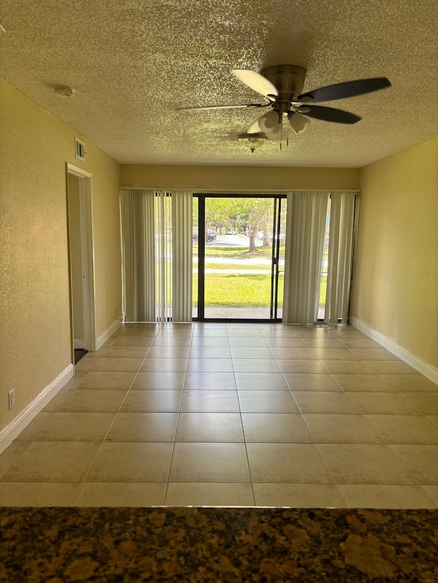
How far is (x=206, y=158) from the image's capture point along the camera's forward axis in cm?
574

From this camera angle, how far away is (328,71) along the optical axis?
2602 mm

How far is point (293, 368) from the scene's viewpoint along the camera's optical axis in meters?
4.60

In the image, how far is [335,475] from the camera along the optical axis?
2580mm

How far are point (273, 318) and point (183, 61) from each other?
195 inches

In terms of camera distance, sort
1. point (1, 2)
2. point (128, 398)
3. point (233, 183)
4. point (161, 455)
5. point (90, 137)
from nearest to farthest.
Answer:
point (1, 2) < point (161, 455) < point (128, 398) < point (90, 137) < point (233, 183)

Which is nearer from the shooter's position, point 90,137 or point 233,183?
point 90,137

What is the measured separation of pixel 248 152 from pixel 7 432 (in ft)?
13.5

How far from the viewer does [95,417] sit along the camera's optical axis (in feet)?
10.9

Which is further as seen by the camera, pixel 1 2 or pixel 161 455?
pixel 161 455

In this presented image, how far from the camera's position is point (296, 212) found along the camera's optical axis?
6.48 meters

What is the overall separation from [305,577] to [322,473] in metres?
2.17

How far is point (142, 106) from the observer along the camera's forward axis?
332 centimetres

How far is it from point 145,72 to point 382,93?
1693 millimetres

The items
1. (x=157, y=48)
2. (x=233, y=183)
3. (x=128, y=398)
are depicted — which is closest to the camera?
(x=157, y=48)

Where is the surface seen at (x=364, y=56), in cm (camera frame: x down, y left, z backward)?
(-137, -85, -237)

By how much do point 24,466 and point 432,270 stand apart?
408 centimetres

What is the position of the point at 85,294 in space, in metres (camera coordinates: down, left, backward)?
(0.04, 1.64, -4.99)

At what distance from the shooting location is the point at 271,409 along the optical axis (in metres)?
3.51

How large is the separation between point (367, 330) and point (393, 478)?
3711mm

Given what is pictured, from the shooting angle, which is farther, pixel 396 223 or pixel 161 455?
pixel 396 223

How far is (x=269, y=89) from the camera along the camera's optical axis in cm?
220

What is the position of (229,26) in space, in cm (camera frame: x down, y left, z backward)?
(-131, -5, -203)
